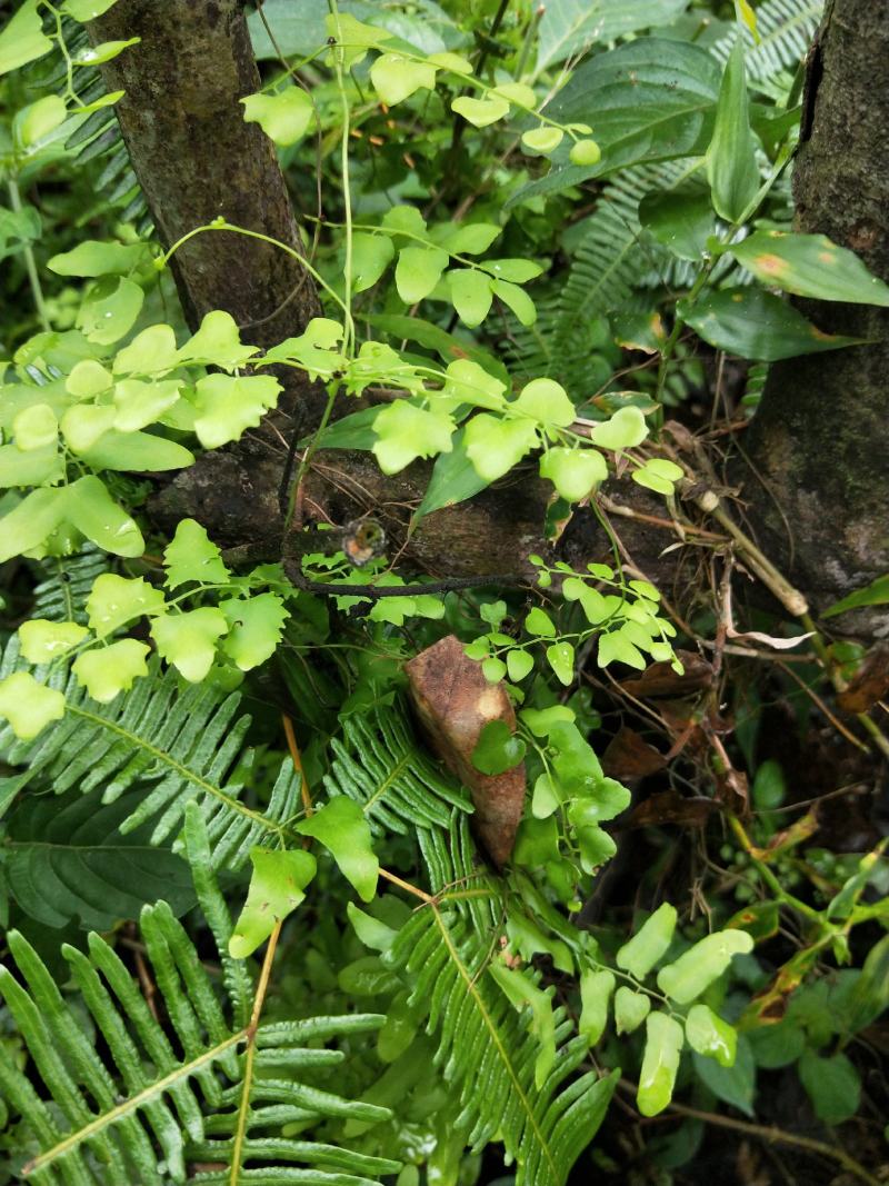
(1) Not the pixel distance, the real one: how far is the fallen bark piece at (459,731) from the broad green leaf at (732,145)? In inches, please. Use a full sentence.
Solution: Going straight from the fallen bark piece at (459,731) to the broad green leaf at (732,145) covers 10.5 inches.
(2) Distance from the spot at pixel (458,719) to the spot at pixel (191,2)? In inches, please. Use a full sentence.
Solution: The segment joining the spot at pixel (191,2) and the spot at pixel (458,719) has a length of 11.9 inches.
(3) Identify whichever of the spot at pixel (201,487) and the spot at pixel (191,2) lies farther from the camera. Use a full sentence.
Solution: Seen from the camera, of the spot at pixel (201,487) and the spot at pixel (191,2) the further one is the spot at pixel (201,487).
